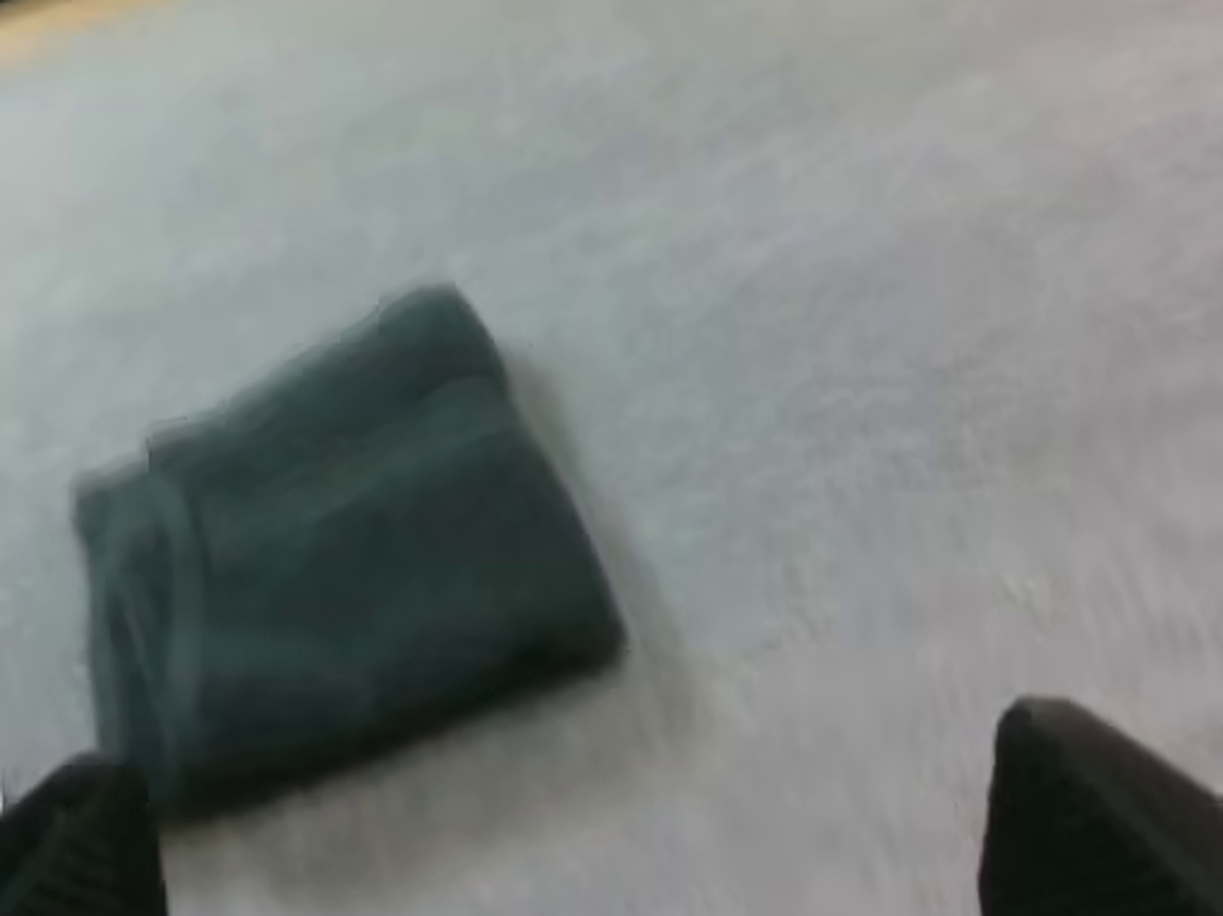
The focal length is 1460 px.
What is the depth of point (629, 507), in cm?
45.9
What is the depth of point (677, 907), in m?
0.38
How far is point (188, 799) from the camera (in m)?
0.43
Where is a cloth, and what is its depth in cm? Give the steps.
Pixel: (341, 564)
Opposite edges: (90, 640), (547, 464)
Apparent span = √((547 - 90)² + (640 - 464)²) = 490 px
Physical span ≈ 14.8 cm
Distance = focal length · physical span / apparent span = 1460 · 14.8 / 490 = 44.1 cm
